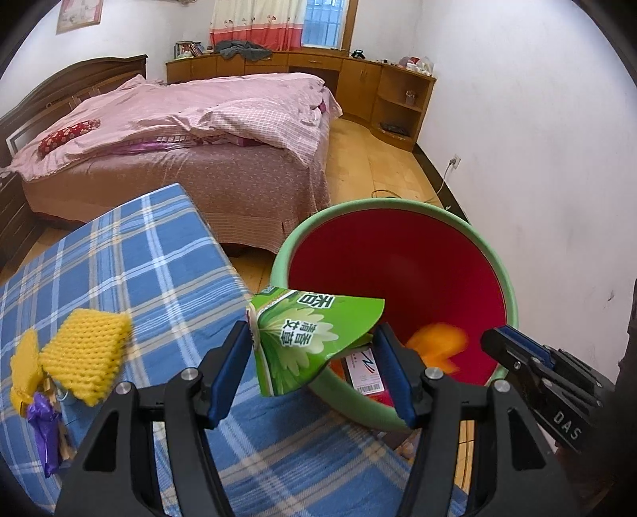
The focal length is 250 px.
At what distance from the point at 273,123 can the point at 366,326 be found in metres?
0.641

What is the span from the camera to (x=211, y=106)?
2.558 ft

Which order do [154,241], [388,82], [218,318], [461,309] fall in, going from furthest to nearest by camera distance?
[388,82] → [461,309] → [154,241] → [218,318]

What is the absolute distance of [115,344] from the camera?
5.11 inches

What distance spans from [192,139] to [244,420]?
2.491 ft

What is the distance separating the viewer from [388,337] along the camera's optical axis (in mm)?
99

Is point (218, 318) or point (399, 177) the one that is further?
point (399, 177)

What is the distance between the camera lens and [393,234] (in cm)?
28.9

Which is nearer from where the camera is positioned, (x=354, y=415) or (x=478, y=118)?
(x=354, y=415)

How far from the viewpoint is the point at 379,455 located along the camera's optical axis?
4.71 inches

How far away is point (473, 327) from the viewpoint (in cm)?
23.6

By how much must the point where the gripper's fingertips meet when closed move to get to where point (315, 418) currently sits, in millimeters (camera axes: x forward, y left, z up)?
(6, 0, -67)

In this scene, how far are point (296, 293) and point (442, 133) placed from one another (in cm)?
192.6

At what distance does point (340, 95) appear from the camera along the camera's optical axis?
2.316 m

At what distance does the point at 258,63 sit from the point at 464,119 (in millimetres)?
2314

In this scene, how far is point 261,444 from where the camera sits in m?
0.121

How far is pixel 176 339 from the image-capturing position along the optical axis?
0.160m

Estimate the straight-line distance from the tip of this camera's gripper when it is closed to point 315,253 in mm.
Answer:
125

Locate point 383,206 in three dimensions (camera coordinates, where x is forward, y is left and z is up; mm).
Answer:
(272, -79, 66)

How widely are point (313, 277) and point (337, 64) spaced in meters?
2.891

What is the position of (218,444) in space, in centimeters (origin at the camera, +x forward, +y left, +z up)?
(11.5, 6.2, -11.6)

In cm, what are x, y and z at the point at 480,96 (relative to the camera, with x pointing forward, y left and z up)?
(94.8, -98.2, 99.1)

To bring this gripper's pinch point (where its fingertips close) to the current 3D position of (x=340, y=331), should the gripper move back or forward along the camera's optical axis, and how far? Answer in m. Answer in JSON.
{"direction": "back", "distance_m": 0.029}

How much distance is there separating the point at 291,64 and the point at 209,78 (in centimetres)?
103.8

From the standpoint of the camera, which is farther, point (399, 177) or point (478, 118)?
point (399, 177)

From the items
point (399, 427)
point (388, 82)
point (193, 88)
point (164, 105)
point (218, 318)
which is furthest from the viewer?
point (388, 82)

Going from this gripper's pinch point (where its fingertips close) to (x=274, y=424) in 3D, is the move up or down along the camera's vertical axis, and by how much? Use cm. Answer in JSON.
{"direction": "down", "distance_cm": 6.9}
